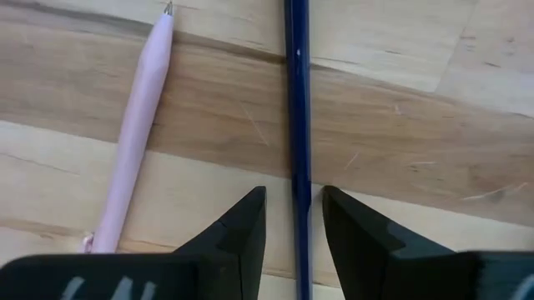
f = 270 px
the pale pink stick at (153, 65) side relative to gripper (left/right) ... Left
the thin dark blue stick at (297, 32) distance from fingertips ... 6.1 cm
